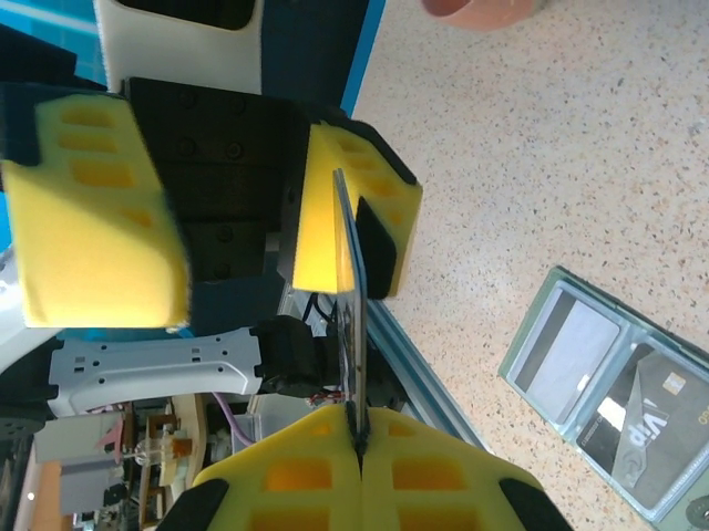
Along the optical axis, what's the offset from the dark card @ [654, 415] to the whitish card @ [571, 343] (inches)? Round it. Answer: 2 inches
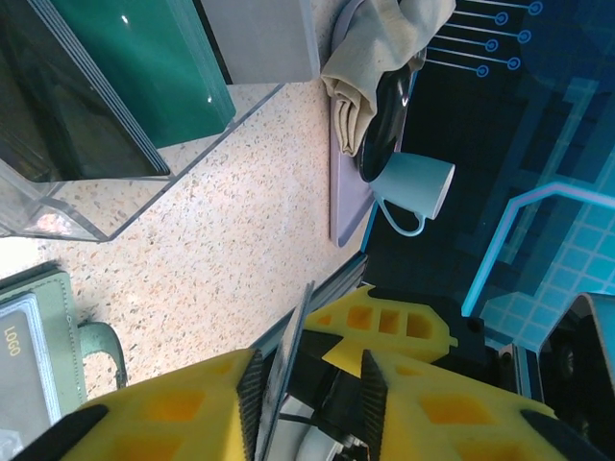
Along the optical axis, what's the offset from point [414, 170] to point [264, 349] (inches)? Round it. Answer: -3 inches
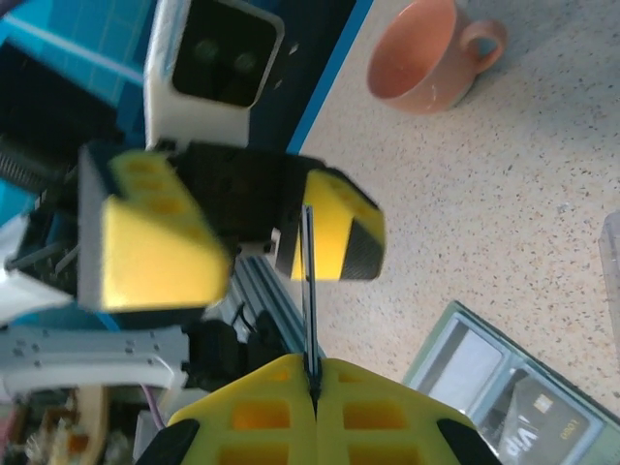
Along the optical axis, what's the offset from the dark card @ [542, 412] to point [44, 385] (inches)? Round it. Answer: 5 inches
